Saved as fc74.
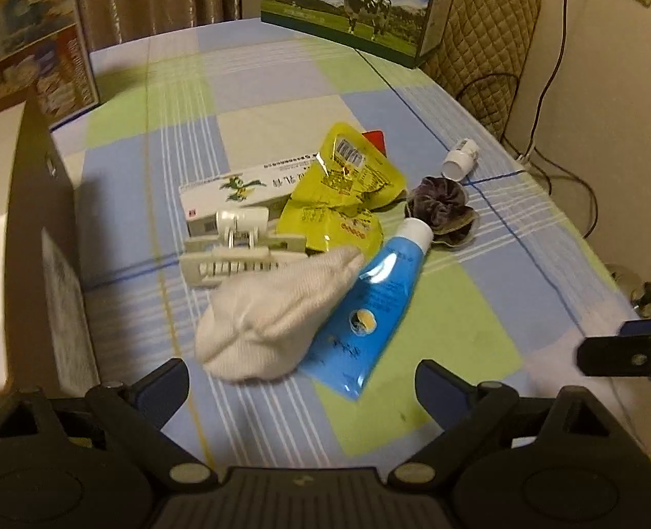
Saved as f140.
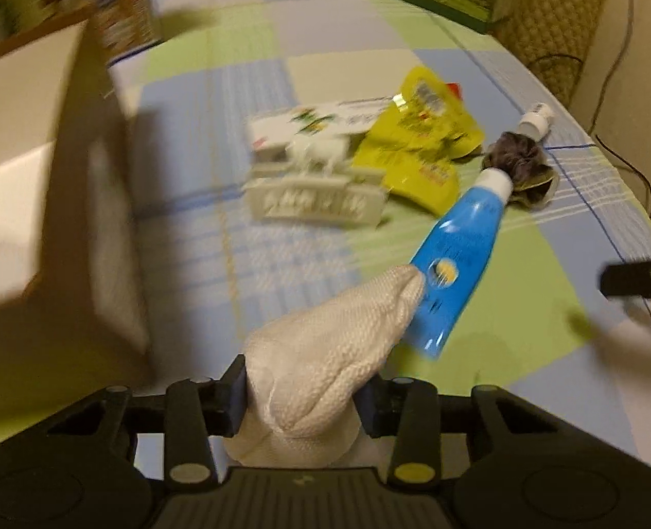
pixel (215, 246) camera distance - 23.4 cm.
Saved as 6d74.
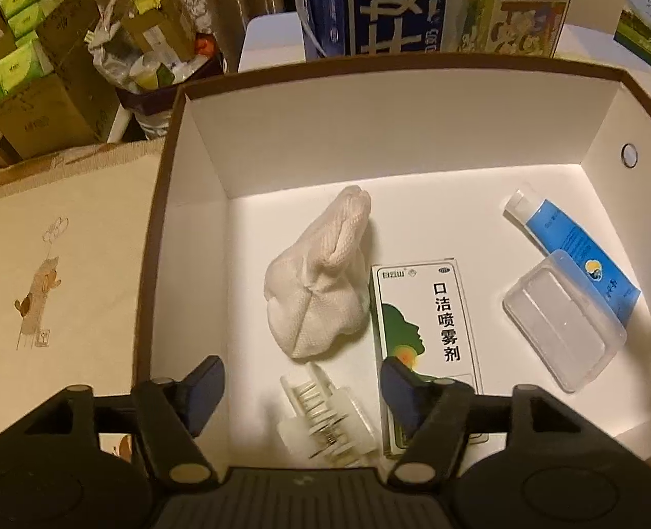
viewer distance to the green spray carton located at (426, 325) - 21.5 cm.
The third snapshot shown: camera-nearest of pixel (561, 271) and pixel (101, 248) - Pixel (561, 271).
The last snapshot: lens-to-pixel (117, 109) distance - 93.9 cm.
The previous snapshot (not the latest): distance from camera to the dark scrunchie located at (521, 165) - 24.9 cm.
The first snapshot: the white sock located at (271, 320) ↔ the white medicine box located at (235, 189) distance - 13.9 cm.
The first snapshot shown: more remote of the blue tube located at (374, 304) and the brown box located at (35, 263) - The blue tube.
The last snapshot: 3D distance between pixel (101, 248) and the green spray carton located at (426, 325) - 65.9 cm.
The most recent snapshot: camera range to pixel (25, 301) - 60.5 cm.
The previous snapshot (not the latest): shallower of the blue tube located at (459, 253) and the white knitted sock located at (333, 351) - The white knitted sock.
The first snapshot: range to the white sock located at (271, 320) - 17.9 cm.
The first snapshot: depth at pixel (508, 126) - 89.4 cm.
